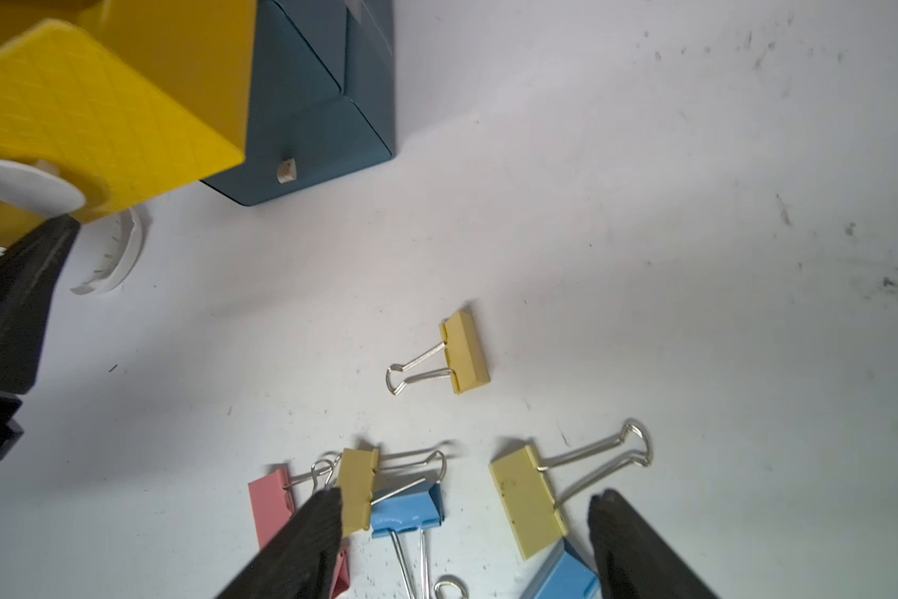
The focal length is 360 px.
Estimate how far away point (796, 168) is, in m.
0.232
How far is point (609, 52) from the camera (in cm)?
30.2
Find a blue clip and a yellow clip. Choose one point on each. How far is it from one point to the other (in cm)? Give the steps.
Blue clip: pixel (409, 511), depth ~ 24.1 cm
Yellow clip: pixel (466, 370), depth ~ 25.6 cm
Difference across the image ~ 9.3 cm
Depth difference = 25.6 - 24.1 = 1.5 cm
Distance = sqrt(difference across the image**2 + depth difference**2) = sqrt(9.3**2 + 1.5**2) = 9.4 cm
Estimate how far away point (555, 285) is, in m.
0.263
